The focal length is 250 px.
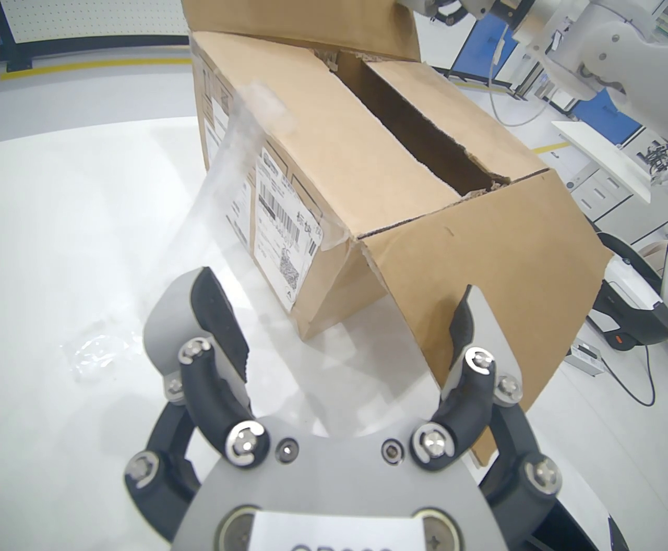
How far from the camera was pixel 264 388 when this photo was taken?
0.220m

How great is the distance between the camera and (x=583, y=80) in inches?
9.83

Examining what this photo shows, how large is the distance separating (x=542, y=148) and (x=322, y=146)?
4.360 metres

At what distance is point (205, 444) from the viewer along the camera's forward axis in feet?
0.611

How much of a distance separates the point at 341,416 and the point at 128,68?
2.338m

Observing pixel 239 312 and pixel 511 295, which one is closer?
pixel 511 295

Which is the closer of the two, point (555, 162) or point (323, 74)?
point (323, 74)

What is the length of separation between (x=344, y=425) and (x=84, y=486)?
0.637ft

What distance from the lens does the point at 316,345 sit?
10.06 inches

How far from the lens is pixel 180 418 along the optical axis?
0.252ft

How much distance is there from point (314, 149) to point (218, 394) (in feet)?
0.450

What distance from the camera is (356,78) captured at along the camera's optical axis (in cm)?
30.2

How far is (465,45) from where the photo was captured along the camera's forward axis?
3112 mm

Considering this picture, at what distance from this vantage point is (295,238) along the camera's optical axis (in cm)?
17.2

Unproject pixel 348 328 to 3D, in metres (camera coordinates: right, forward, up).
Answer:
(0.010, 0.275, -0.058)

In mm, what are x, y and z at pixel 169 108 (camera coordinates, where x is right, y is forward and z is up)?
(-985, 1362, 966)

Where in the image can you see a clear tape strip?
(229, 171)

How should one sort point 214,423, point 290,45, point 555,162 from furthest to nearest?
point 555,162 > point 290,45 > point 214,423
